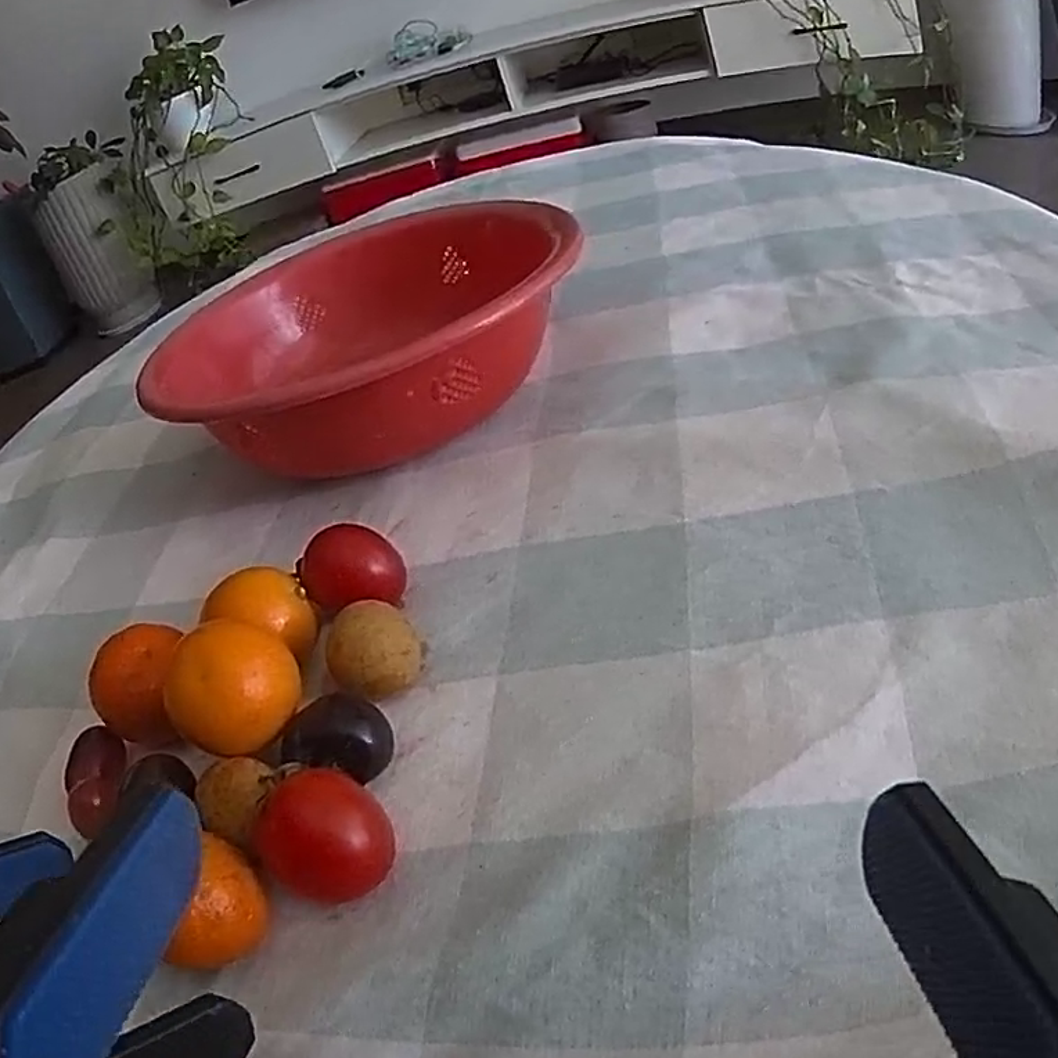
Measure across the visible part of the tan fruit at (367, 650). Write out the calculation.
True span ≈ 2.8 cm
Edges: (326, 650), (424, 650)
Apparent span = 424 − 326 = 98 px
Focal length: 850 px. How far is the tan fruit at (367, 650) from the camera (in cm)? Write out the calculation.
Distance = focal length × true span / apparent span = 850 × 2.8 / 98 = 24.3 cm
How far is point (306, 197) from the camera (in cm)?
224.0
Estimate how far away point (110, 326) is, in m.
2.28
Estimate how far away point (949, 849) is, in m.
0.09
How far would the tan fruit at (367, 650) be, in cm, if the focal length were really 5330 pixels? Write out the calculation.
Distance = focal length × true span / apparent span = 5330 × 2.8 / 98 = 152.3 cm
